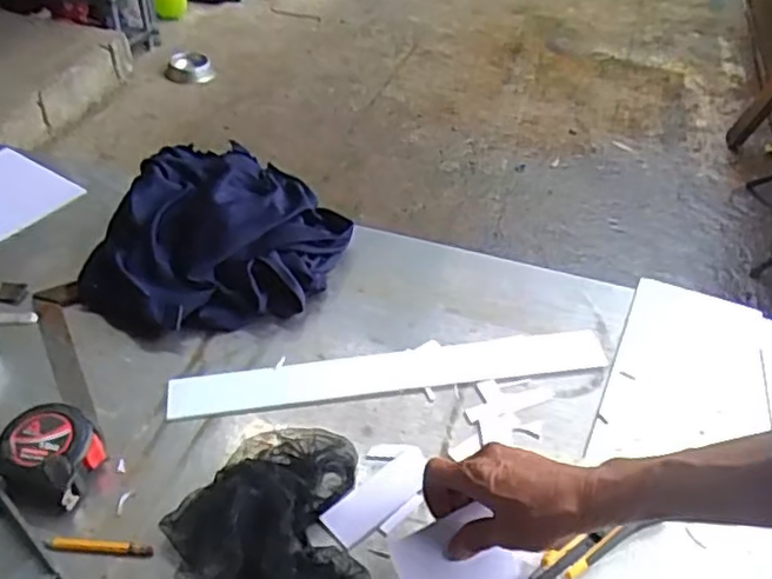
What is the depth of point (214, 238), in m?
0.777
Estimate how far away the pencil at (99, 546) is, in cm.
59.9
